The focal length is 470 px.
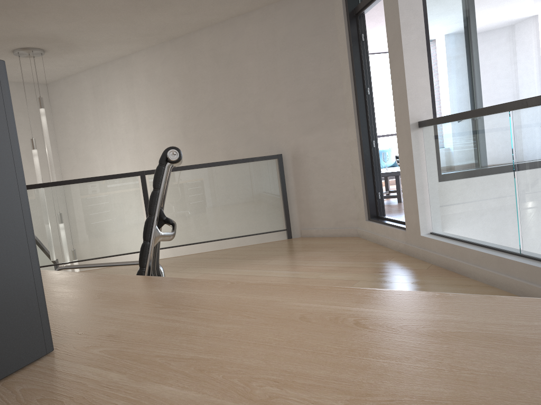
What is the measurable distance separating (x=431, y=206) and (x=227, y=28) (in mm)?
3456

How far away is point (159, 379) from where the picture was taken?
16.8 inches

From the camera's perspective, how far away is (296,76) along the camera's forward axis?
527cm

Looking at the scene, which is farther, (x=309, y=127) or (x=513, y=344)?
(x=309, y=127)

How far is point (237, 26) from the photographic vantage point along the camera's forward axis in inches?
221

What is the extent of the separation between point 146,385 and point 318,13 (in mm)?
5127

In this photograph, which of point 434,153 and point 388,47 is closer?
point 434,153

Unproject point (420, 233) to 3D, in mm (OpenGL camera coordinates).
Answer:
(1199, -251, -3736)

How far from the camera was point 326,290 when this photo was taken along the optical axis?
0.64m

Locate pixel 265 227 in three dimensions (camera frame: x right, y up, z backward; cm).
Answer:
(-6, -29, -547)

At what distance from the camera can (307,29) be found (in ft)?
16.8

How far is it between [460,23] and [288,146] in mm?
2258

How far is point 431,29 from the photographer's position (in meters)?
3.82

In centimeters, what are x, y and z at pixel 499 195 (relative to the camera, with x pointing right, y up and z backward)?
(140, 4, -287)

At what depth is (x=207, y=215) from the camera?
534 cm

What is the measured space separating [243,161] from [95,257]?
6.41 feet

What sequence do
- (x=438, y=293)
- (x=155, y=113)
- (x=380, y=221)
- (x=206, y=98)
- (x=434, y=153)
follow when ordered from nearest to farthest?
1. (x=438, y=293)
2. (x=434, y=153)
3. (x=380, y=221)
4. (x=206, y=98)
5. (x=155, y=113)

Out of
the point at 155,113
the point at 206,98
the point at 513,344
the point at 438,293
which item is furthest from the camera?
the point at 155,113

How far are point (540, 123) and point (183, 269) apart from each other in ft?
10.7

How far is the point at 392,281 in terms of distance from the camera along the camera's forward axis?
327 centimetres

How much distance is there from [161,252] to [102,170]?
1.73 meters

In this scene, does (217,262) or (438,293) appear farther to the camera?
(217,262)

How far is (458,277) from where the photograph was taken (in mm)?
3171
